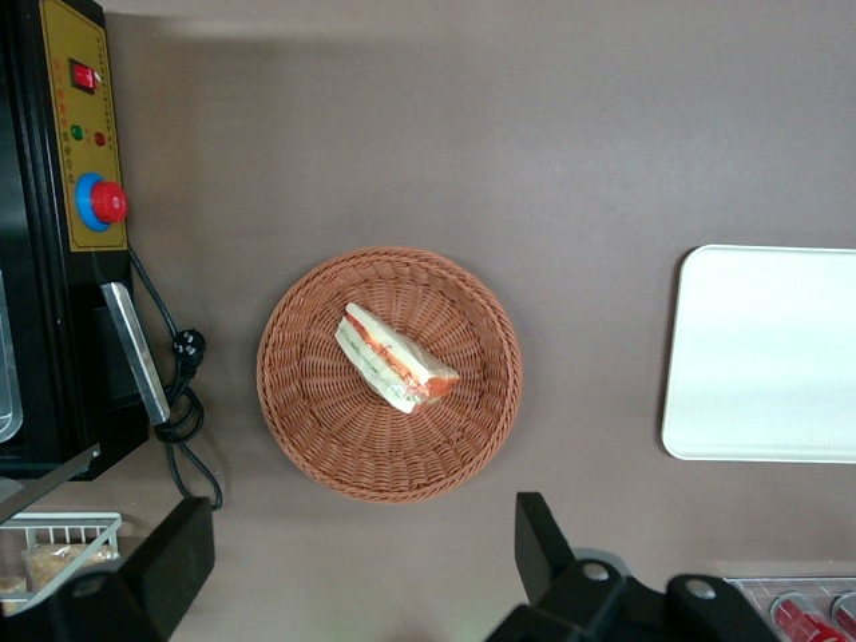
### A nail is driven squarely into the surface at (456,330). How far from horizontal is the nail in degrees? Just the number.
87

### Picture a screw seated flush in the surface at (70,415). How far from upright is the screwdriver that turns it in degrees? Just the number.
78

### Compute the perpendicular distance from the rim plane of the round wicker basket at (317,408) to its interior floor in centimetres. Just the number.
4

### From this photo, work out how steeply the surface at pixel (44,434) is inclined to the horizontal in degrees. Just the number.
7

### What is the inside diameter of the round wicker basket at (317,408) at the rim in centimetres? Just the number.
27

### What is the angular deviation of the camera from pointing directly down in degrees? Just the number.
9

